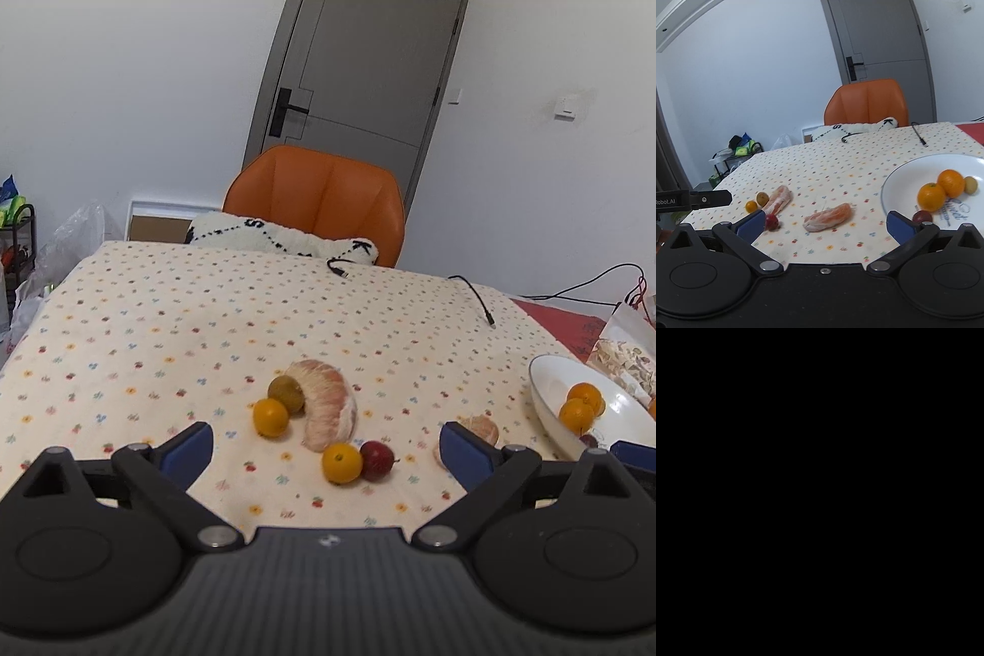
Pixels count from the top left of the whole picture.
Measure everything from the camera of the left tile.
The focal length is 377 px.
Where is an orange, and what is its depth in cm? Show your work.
Location: (271, 416)
Opposite edges: (271, 398), (271, 439)
Size in pixels = 439 - 398 = 41 px
Real size ≈ 2.7 cm
Depth = focal length * real size / size in pixels = 377 * 2.7 / 41 = 24.8 cm
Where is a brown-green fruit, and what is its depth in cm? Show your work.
Location: (286, 394)
Opposite edges: (272, 381), (304, 406)
Size in pixels = sqrt((304 - 272)^2 + (406 - 381)^2) = 41 px
Real size ≈ 2.9 cm
Depth = focal length * real size / size in pixels = 377 * 2.9 / 41 = 26.7 cm
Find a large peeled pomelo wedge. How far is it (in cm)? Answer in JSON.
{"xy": [330, 409], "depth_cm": 26.1}
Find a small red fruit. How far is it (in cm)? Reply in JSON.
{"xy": [377, 459], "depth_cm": 22.5}
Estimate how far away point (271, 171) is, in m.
0.940
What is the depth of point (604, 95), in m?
0.775
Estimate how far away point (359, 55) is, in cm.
139.7
